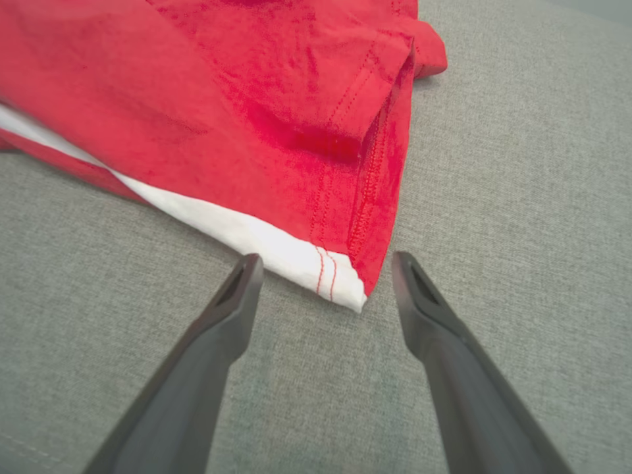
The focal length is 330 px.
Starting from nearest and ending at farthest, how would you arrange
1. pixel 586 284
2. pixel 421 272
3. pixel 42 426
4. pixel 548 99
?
pixel 421 272, pixel 42 426, pixel 586 284, pixel 548 99

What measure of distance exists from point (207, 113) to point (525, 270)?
0.165 meters

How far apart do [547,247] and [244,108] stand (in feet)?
0.555

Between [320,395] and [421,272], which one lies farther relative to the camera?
[320,395]

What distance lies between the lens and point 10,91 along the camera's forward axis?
14.3 centimetres

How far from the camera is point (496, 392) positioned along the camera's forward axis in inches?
2.55

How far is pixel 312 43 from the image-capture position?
159 mm

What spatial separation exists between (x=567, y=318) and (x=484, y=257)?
0.045m

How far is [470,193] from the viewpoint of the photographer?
172 mm

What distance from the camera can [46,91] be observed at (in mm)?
143

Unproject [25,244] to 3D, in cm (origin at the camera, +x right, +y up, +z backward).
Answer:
(-14.2, -0.4, -15.4)

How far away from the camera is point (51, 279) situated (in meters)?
0.148

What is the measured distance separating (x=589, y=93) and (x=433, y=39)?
0.416 ft

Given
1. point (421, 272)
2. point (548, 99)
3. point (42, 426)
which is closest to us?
point (421, 272)

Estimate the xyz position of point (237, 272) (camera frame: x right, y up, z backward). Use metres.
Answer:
(-0.023, -0.011, -0.097)

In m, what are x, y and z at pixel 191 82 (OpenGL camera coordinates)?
(-0.056, 0.070, -0.145)

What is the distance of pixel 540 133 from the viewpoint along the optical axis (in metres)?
0.197

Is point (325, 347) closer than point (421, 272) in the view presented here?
No

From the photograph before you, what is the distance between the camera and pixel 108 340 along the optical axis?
0.460 feet

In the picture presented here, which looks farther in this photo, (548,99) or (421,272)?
(548,99)

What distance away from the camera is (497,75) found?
221 millimetres

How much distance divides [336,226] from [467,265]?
0.215ft

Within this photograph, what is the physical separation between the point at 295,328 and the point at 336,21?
0.150 m
